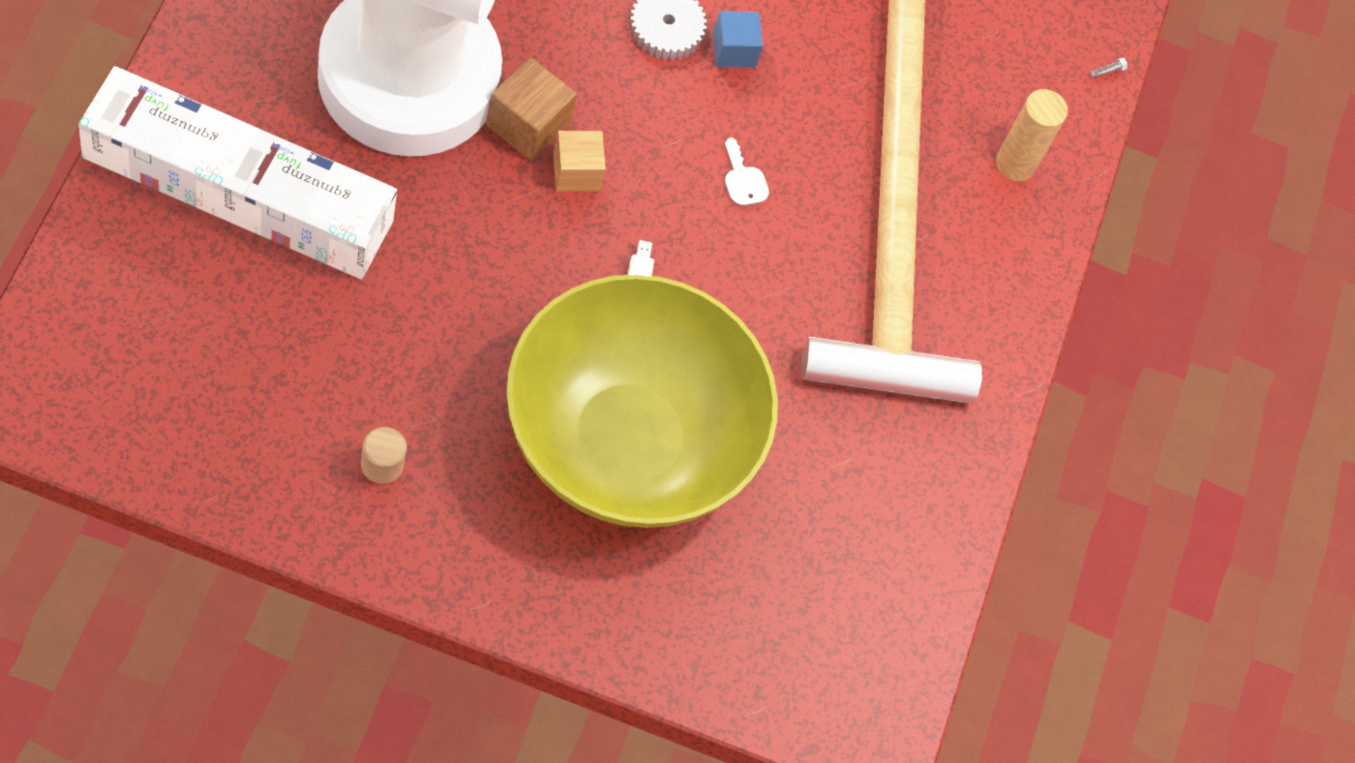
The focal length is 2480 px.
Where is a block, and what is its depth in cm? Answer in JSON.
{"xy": [530, 108], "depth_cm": 156.5}
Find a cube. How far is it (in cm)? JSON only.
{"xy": [579, 161], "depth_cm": 156.8}
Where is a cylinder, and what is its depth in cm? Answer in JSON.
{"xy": [383, 455], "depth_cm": 146.0}
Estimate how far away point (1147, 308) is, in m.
2.56
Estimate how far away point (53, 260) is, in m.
1.51
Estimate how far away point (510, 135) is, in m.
1.59
